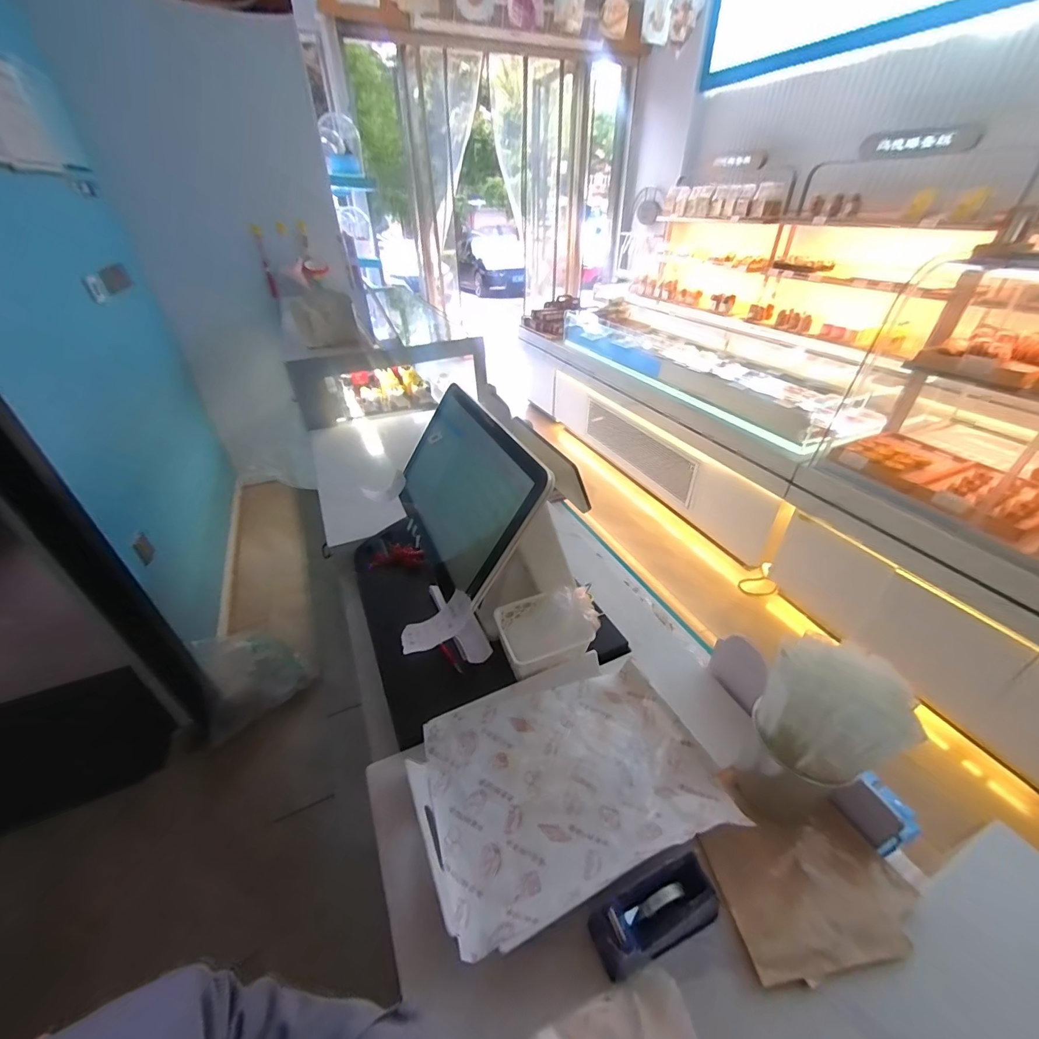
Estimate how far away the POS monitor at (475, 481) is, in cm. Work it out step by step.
Edge pixels: (453, 384), (476, 605)
Actual size ≈ 35.2 cm
Size in pixels = √((476 − 453)² + (605 − 384)²) = 222 px
Focal length ≈ 440 px
Distance = focal length × actual size ÷ size in pixels = 440 × 35.2 ÷ 222 = 69.8 cm
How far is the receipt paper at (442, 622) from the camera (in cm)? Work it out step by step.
Edge pixels: (400, 637), (481, 637)
Actual size ≈ 10.9 cm
Size in pixels = 481 − 400 = 81 px
Distance = focal length × actual size ÷ size in pixels = 440 × 10.9 ÷ 81 = 59.2 cm
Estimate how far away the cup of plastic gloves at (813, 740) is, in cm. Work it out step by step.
Edge pixels: (727, 782), (899, 673)
Actual size ≈ 25.0 cm
Size in pixels = √((899 − 727)² + (782 − 673)²) = 204 px
Distance = focal length × actual size ÷ size in pixels = 440 × 25.0 ÷ 204 = 53.9 cm
